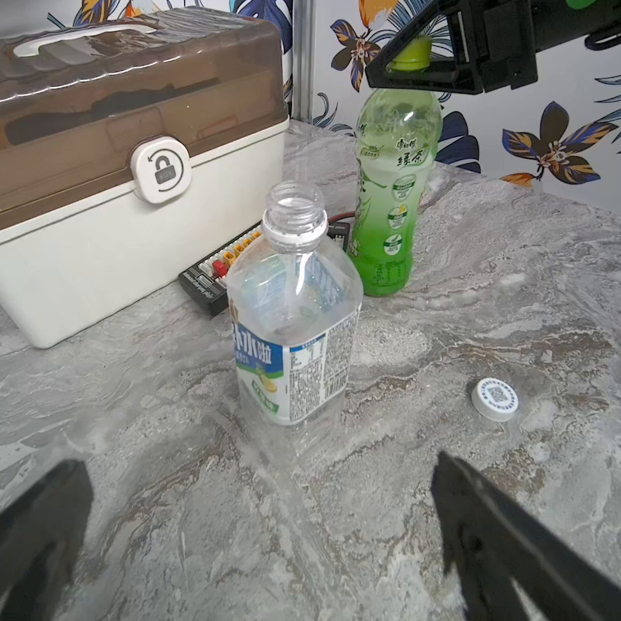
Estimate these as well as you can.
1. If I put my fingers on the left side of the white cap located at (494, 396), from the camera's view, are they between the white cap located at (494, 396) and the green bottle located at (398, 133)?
yes
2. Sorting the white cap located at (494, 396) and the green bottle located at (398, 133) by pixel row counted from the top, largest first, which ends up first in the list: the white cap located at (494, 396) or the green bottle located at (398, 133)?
the white cap
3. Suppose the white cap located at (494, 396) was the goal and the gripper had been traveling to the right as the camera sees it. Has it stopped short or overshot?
stopped short
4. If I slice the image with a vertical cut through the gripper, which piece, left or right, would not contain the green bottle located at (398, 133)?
left
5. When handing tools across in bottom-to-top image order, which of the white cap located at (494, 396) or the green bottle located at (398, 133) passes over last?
the green bottle
